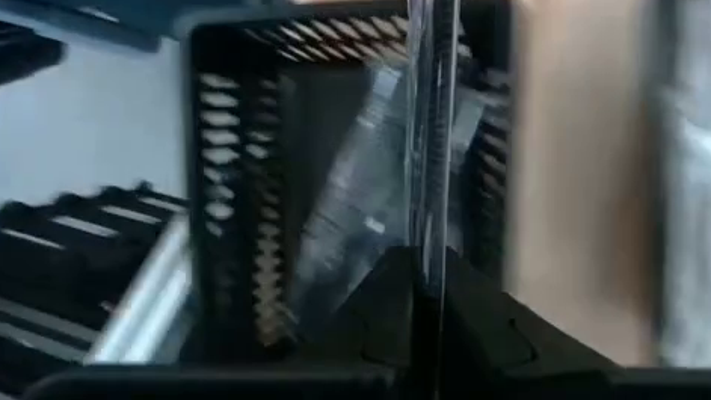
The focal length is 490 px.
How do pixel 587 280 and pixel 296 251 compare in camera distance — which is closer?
pixel 587 280

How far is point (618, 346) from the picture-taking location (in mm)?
188

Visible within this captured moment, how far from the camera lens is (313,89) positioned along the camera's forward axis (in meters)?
0.203

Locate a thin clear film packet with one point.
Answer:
[437,89]

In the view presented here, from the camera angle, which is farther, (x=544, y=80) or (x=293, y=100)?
(x=293, y=100)

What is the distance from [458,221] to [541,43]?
73mm

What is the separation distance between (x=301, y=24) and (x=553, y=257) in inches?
5.05

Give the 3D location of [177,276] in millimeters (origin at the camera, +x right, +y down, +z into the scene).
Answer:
(-64, 28, 181)

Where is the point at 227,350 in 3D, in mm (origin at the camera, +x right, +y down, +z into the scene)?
(-50, 59, 196)

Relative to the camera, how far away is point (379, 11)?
15.1 cm

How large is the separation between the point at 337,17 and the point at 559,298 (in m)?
0.135

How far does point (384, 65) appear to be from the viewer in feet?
0.622

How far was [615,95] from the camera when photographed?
173 mm

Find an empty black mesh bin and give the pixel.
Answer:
[344, 180]

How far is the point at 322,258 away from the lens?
206 mm

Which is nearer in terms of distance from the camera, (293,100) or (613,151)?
(613,151)

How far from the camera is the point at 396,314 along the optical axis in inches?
2.83

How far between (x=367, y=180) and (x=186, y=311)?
82 millimetres

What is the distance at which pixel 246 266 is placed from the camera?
0.669ft
